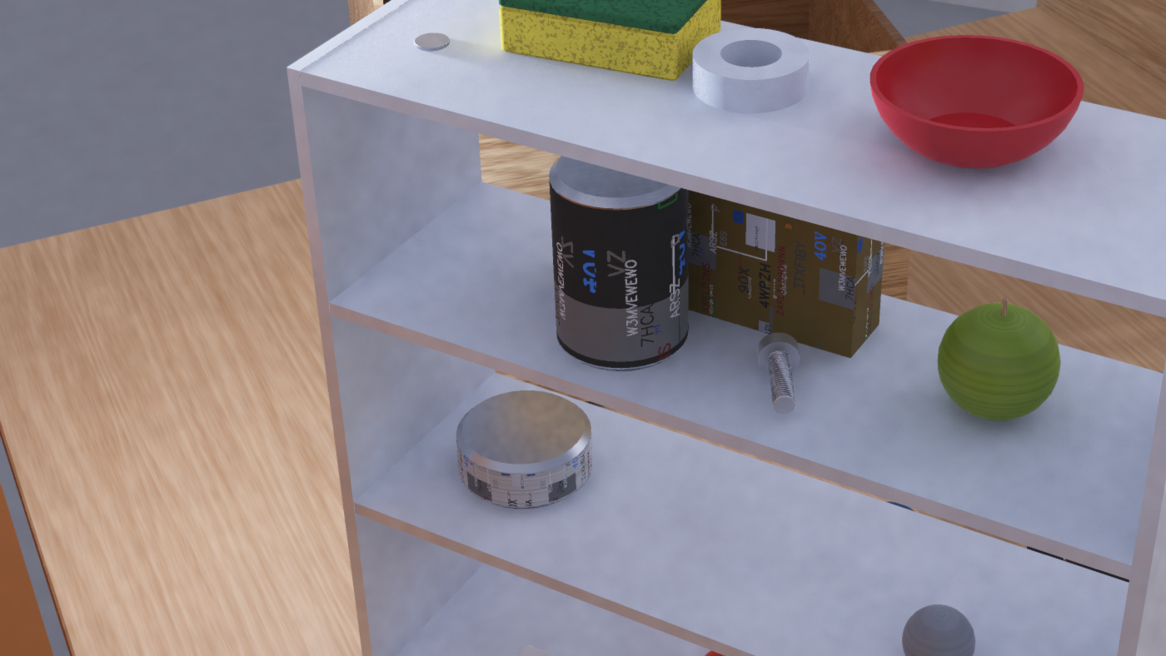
Is the roll of tape small enough across to fit a 3.5 centimetres opening? Answer yes or no. Answer: no
how wide the can at [525, 449] is, in centimeters? Digits only. Answer: 8.3
Can you tell me whether the bowl or the can at [525, 449] is closer to the camera? Answer: bowl
